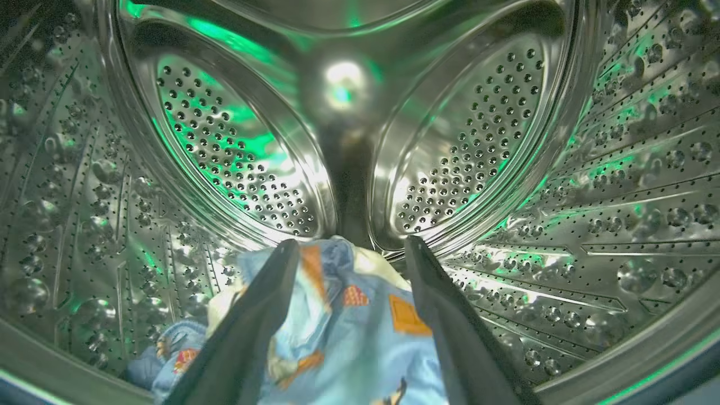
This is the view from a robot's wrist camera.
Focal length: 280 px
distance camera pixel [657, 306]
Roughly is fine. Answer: roughly 21 cm
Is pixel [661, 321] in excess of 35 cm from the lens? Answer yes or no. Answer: no
